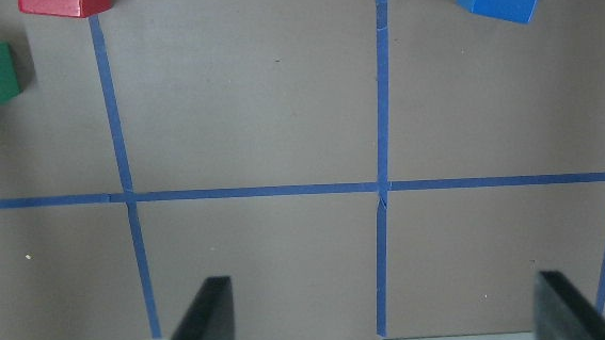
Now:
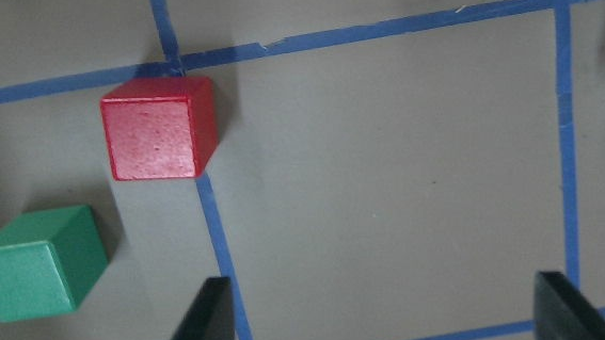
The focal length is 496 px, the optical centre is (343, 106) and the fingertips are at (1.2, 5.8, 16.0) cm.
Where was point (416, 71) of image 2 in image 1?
out of view
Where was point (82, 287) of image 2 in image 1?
out of view
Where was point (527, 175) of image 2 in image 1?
[350, 65]
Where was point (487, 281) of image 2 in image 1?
[316, 147]
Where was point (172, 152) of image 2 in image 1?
out of view
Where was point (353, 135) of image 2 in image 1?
[216, 13]
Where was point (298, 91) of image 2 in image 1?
out of view
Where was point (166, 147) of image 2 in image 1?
out of view
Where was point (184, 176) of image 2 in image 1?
[72, 15]
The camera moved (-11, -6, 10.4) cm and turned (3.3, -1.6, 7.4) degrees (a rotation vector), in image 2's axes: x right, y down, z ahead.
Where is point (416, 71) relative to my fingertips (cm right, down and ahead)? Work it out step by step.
Same point in image 1: out of view, so can't triangulate
Depth ≈ 31.8 cm
Right of the camera = (x - centre x) · depth / focal length = (416 - 343) · 31.8 / 496 = 4.7 cm
Down from the camera = (y - centre y) · depth / focal length = (71 - 106) · 31.8 / 496 = -2.2 cm
Offset = (right, down, depth) - fingertips = (4.7, -2.2, 31.8) - (1.2, 5.8, 16.0) = (3.5, -8.0, 15.8) cm
Between the fingers? no
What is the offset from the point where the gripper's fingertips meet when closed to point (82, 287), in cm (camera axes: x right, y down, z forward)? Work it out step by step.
Same point in image 1: out of view, so can't triangulate
Depth ≈ 31.0 cm
Right of the camera = (x - centre x) · depth / focal length = (82 - 343) · 31.0 / 496 = -16.3 cm
Down from the camera = (y - centre y) · depth / focal length = (287 - 106) · 31.0 / 496 = 11.3 cm
Offset = (right, down, depth) - fingertips = (-16.3, 11.3, 31.0) - (1.2, 5.8, 16.0) = (-17.5, 5.5, 15.0) cm
Between the fingers? no
